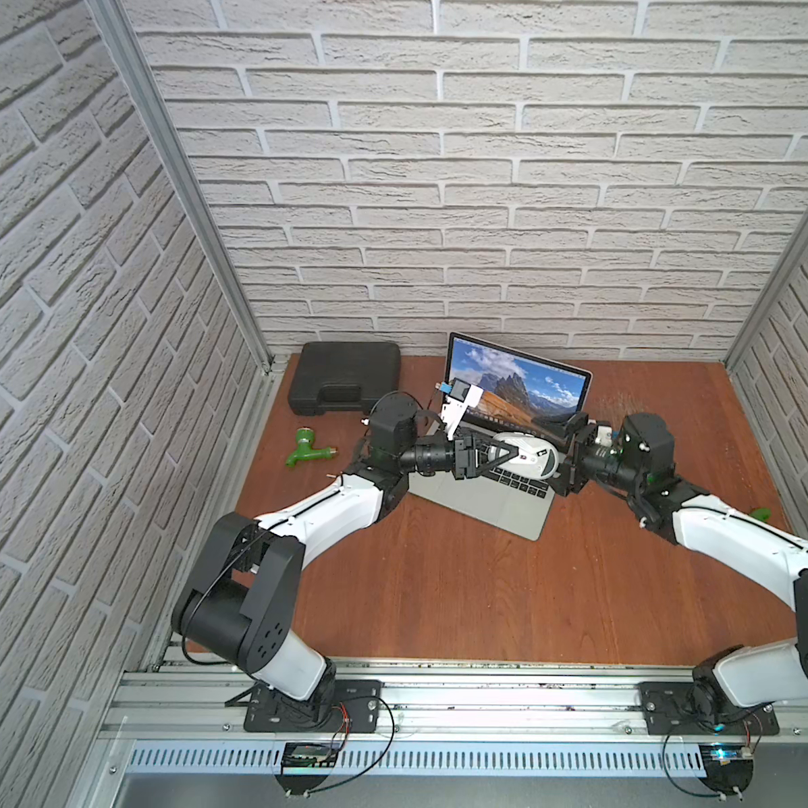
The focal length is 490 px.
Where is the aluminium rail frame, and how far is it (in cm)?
(497, 719), 75.2 cm
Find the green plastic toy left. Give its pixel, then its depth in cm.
(306, 449), 104.3 cm
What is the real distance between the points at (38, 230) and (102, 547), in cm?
44.1
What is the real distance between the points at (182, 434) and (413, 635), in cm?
56.9
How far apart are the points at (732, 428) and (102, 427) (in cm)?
119.8
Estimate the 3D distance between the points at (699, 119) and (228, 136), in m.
0.813
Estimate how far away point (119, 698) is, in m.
0.771
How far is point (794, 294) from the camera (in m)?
1.038
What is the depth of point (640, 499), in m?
0.671
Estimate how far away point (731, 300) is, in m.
1.129
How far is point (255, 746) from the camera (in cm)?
72.5
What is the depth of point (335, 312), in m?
1.162
